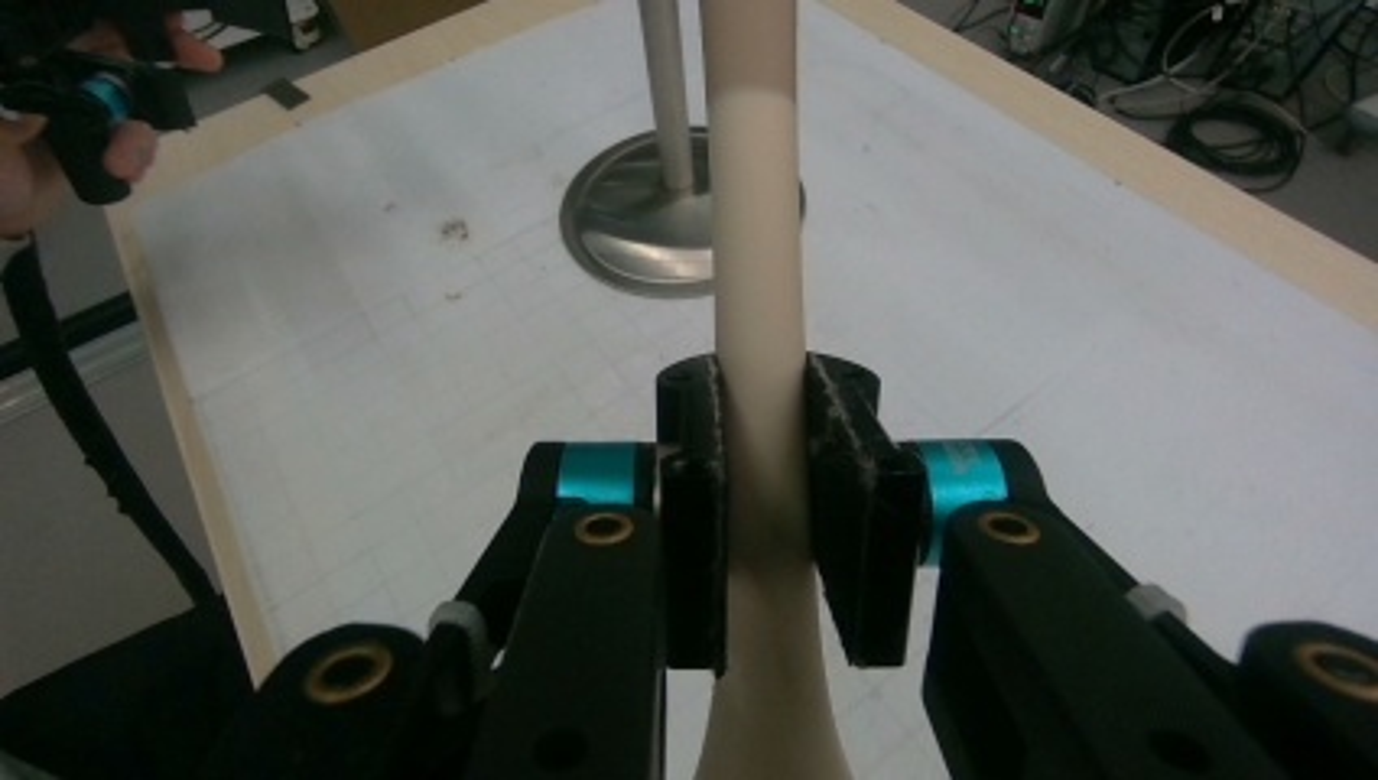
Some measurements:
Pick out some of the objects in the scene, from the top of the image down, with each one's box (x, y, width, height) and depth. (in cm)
1. metal stand: [562, 0, 150, 296], 42.1 cm
2. black cable: [1280, 26, 26, 94], 136.1 cm
3. black cable: [1164, 98, 142, 94], 137.1 cm

